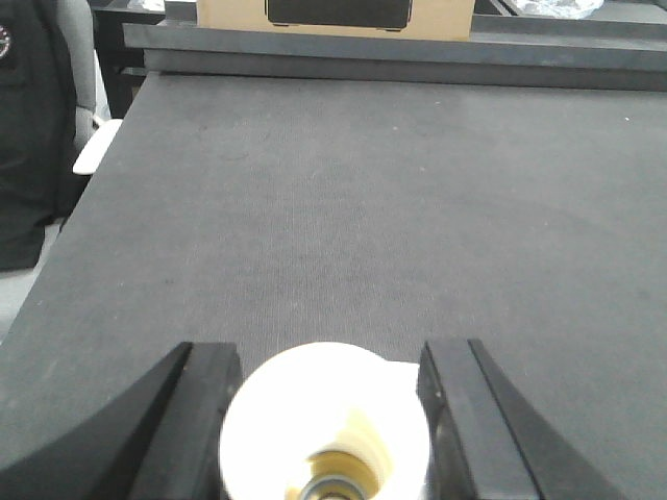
range to the white round fitting ... 12.4 cm
